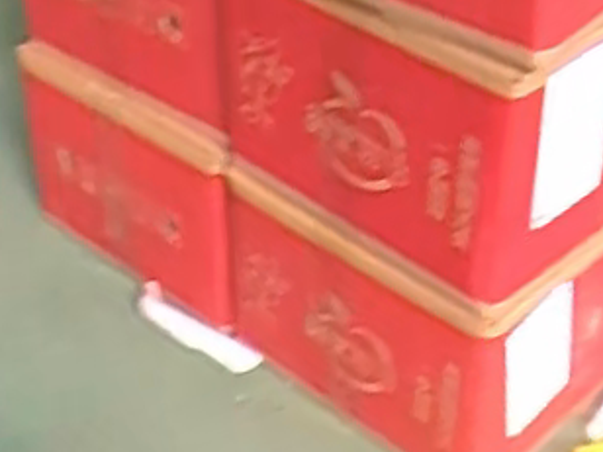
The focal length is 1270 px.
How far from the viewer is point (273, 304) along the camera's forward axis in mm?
1123

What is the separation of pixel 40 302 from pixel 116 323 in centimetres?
10.5

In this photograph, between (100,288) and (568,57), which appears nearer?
(568,57)

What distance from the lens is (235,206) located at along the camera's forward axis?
1098mm

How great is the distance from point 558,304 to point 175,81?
1.298ft

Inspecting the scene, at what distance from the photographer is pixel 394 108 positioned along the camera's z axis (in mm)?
901

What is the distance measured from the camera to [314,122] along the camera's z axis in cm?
97.9

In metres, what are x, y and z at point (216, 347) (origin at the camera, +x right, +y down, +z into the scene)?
(-0.081, 0.116, 1.219)

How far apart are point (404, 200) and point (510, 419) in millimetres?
224

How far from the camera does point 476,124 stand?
84.6cm

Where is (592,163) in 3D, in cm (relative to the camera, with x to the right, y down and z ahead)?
(21.3, -4.6, 92.0)

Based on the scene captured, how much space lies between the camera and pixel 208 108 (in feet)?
3.708

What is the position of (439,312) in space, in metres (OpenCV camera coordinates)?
(0.105, 0.066, 0.966)

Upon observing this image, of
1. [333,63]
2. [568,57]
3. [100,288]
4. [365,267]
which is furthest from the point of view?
[100,288]

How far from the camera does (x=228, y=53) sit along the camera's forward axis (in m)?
1.016

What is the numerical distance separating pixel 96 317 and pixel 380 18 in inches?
22.71

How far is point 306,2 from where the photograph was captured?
0.901 m

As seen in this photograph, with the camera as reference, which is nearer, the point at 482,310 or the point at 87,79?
the point at 482,310

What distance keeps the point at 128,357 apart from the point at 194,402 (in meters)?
0.124

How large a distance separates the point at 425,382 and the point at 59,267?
52.1 cm

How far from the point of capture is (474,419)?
3.310ft

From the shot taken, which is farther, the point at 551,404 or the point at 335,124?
the point at 551,404

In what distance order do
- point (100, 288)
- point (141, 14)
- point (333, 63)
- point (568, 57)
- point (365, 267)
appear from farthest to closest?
point (100, 288)
point (141, 14)
point (365, 267)
point (333, 63)
point (568, 57)
